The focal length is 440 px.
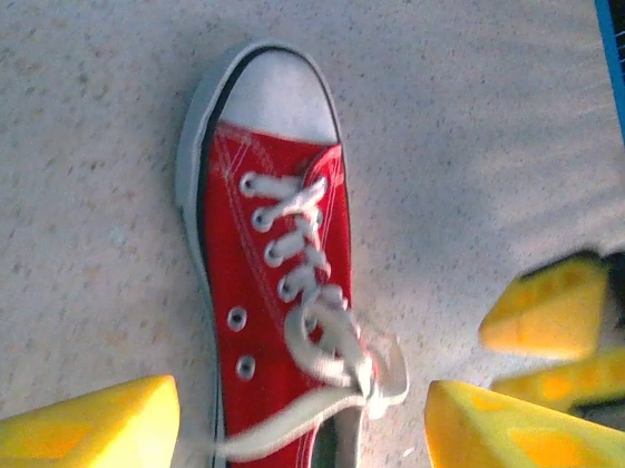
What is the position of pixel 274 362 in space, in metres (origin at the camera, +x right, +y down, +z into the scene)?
(-0.016, 0.052, 0.175)

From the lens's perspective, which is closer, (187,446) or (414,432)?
(187,446)

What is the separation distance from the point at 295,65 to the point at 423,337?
0.20 metres

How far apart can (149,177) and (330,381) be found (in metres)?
0.12

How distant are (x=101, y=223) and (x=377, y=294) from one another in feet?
0.56

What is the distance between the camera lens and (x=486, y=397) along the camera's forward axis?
8.2 centimetres

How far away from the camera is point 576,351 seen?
0.740ft

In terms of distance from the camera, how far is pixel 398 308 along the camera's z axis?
0.29m

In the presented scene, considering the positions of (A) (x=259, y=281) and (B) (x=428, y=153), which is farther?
(B) (x=428, y=153)

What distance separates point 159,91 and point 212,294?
10.4cm

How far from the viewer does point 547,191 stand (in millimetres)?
439

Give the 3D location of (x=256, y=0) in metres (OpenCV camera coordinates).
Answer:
(-0.032, -0.135, 0.251)

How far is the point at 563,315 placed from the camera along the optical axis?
0.21 m

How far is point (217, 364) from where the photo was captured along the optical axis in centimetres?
20.1

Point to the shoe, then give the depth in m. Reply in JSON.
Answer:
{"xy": [273, 267], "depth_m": 0.185}

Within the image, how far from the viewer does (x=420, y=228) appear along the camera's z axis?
1.030 ft

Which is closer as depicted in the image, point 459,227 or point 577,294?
point 577,294

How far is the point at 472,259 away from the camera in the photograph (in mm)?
348
